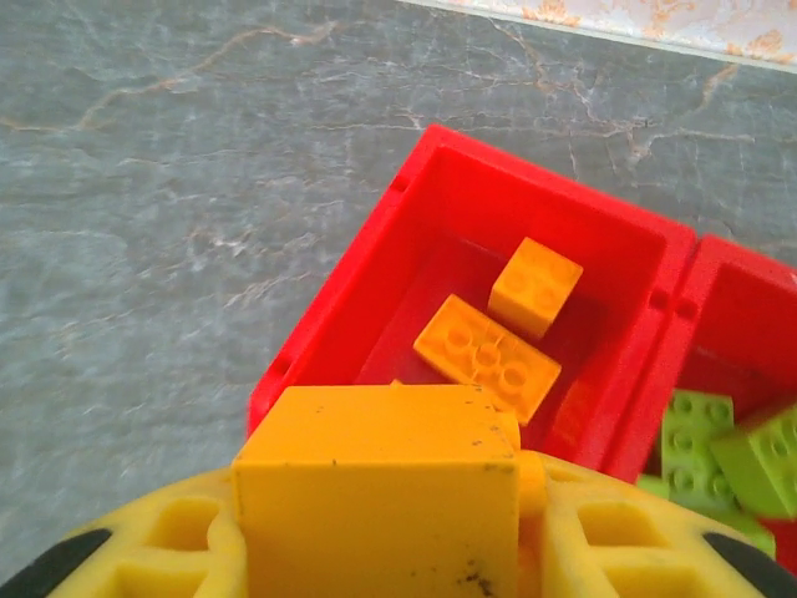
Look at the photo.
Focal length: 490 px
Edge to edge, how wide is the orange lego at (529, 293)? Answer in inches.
Maybe 1.2 in.

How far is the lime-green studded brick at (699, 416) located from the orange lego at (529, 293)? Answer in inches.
Approximately 3.6 in.

